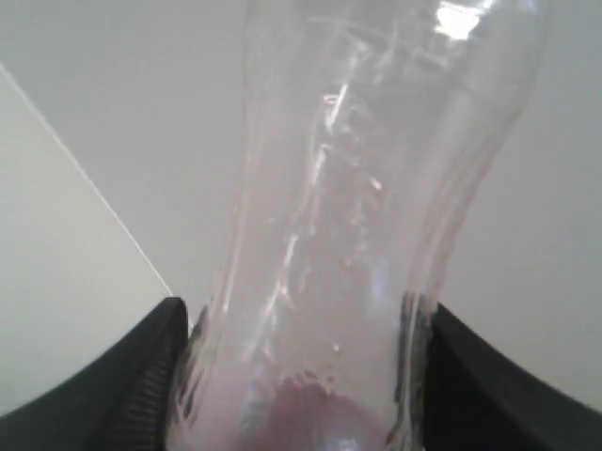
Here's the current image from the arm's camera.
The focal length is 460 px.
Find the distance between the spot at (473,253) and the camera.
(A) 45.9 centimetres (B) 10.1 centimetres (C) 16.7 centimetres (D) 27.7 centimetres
(A)
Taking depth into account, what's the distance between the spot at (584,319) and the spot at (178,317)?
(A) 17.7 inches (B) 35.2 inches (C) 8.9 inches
(A)
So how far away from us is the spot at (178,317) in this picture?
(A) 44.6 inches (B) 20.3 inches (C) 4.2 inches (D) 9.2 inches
(C)
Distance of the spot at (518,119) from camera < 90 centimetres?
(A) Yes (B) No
(A)
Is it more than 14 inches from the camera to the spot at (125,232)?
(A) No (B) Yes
(B)
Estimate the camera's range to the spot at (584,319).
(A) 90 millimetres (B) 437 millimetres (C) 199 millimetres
(B)
